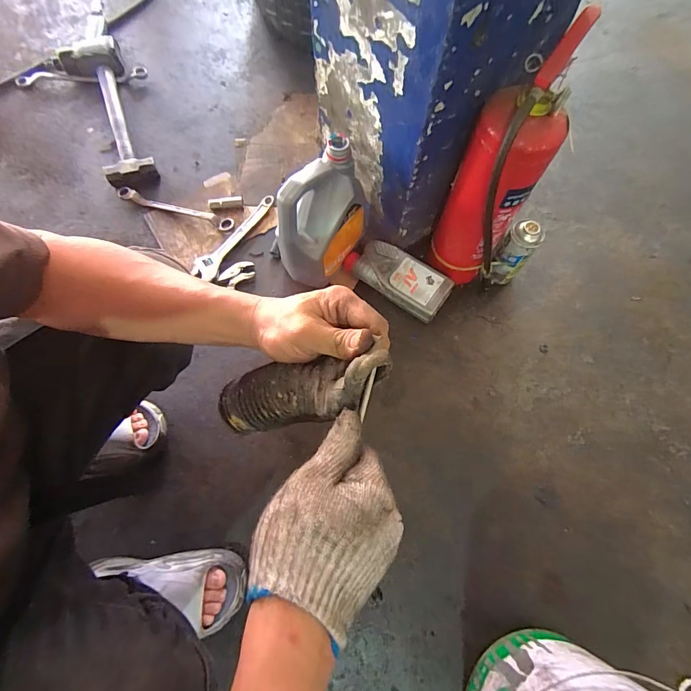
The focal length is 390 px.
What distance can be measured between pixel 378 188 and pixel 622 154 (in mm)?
748

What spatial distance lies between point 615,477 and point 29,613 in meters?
0.916

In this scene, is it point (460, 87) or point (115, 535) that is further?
point (115, 535)

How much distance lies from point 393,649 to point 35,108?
5.186ft

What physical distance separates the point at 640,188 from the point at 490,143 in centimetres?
71.7

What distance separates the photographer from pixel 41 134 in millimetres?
1068

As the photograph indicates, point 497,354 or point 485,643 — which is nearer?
point 485,643

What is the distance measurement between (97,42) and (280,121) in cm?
57.7

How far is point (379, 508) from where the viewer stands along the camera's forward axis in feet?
0.815

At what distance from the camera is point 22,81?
1.108 meters

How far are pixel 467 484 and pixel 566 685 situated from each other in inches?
11.96

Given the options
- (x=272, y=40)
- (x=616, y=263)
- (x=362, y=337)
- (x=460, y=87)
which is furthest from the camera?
(x=272, y=40)

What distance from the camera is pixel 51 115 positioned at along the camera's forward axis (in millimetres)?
1095

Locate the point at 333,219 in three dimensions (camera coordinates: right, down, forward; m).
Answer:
(-0.022, -0.234, 0.718)

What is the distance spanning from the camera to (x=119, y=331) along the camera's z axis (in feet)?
1.262

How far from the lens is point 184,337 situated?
38.2cm

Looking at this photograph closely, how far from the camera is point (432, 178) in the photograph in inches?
27.30

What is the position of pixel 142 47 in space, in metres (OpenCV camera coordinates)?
(-0.612, -0.901, 1.169)

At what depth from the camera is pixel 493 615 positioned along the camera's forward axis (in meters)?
0.693

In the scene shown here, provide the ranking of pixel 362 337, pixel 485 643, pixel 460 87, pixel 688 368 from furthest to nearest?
pixel 688 368
pixel 485 643
pixel 460 87
pixel 362 337

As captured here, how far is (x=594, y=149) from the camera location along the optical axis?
103.3 cm

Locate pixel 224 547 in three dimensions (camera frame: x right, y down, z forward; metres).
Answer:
(-0.219, 0.366, 0.722)

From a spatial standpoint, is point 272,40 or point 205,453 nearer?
point 205,453
